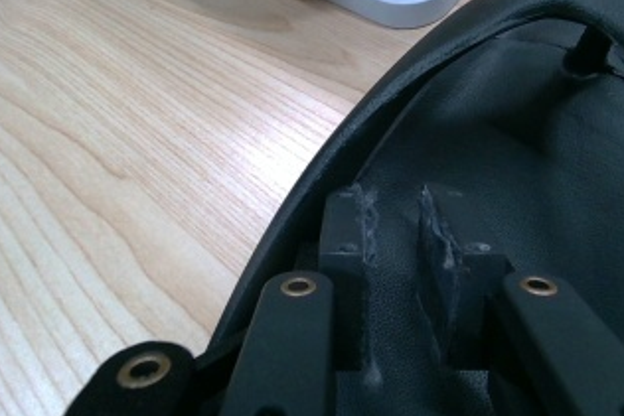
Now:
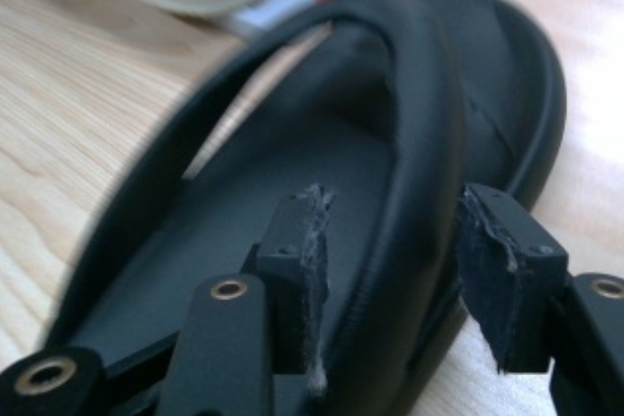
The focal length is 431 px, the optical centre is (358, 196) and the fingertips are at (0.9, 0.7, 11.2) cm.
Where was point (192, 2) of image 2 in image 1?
out of view
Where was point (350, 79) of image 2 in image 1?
[516, 82]
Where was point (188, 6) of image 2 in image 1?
out of view
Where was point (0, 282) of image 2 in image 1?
[95, 311]
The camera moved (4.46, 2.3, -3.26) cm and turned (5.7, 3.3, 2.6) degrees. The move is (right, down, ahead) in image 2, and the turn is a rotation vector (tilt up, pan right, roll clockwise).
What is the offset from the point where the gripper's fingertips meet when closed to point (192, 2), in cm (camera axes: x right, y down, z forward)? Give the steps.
Match in image 1: out of view, so can't triangulate
Depth ≈ 20.7 cm
Right of the camera = (x − centre x) × depth ÷ focal length = (192 − 358) × 20.7 ÷ 431 = -8.0 cm
Down from the camera = (y − centre y) × depth ÷ focal length = (2 − 196) × 20.7 ÷ 431 = -9.3 cm
Offset = (right, down, depth) − fingertips = (-8.0, -9.3, 20.7) − (0.9, 0.7, 11.2) = (-8.9, -10.0, 9.5) cm
Would the fingertips close on that exact spot? no
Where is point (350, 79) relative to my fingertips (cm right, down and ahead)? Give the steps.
Match in image 1: (516, 82)
Lens distortion: small
With the camera's turn undone = (516, 82) rotated by (-5.7, -3.3, -2.6) degrees = (481, 122)
Parallax in x = 481 − 350 = 131 px
Pixels from centre = 481 − 358 = 123 px
Depth = (focal length × move right − pixels from centre × move ahead) ÷ parallax = (431 × 4.46 − 123 × (-3.26)) ÷ 131 = (1922.26 − (-400.98)) ÷ 131 = 2323.24 ÷ 131 = 17.7 cm
Right of the camera = (x − centre x) × depth ÷ focal length = (350 − 358) × 17.7 ÷ 431 = -0.3 cm
Down from the camera = (y − centre y) × depth ÷ focal length = (79 − 196) × 17.7 ÷ 431 = -4.8 cm
Offset = (right, down, depth) − fingertips = (-0.3, -4.8, 17.7) − (0.9, 0.7, 11.2) = (-1.2, -5.5, 6.5) cm
Would the fingertips close on that exact spot? no
